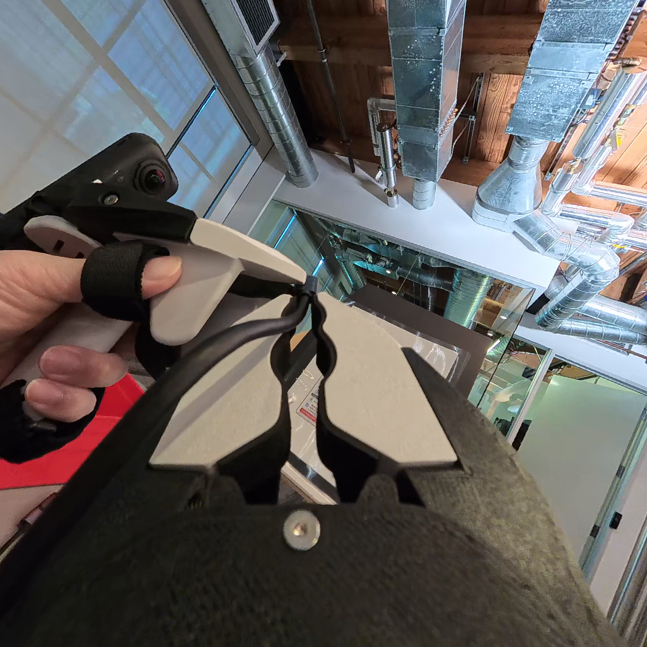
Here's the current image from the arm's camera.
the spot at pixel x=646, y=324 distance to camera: 9.3 feet
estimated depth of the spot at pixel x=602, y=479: 10.9 feet
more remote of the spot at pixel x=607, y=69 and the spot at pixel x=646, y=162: the spot at pixel x=646, y=162
